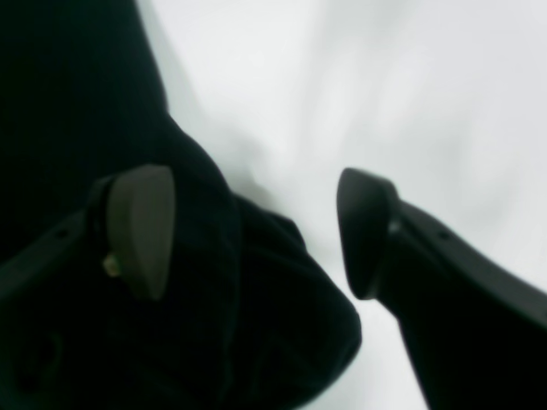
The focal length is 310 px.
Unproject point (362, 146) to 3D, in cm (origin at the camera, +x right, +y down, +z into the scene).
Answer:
(5.5, -3.7, 20.0)

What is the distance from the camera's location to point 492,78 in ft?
0.67

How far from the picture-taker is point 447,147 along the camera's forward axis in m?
0.20

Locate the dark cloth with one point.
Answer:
[30, 142]

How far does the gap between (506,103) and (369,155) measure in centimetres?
9.3

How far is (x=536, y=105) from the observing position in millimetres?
206

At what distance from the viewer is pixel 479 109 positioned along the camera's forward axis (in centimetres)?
20.4

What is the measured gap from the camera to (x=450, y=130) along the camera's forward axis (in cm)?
20.4

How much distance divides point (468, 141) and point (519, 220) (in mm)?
62

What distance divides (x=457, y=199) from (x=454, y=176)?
1.5cm

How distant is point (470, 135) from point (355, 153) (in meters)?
0.07

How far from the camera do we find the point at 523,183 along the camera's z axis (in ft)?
0.69

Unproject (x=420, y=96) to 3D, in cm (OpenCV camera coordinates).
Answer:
(9.1, -6.8, 20.1)

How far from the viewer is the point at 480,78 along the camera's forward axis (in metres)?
0.20

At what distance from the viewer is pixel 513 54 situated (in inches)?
7.99
